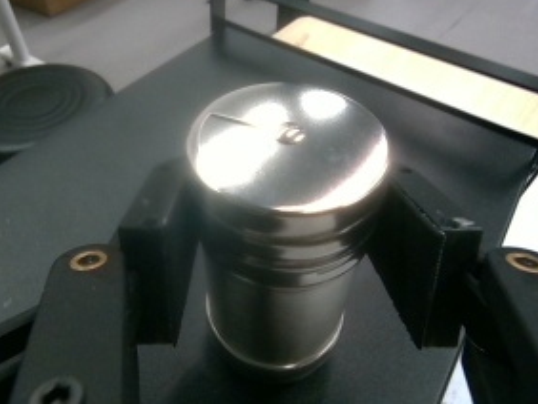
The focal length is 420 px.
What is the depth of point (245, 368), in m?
0.105
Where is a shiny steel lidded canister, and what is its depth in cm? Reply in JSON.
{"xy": [285, 223], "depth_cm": 6.2}
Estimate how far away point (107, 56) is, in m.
1.732
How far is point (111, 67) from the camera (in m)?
1.676
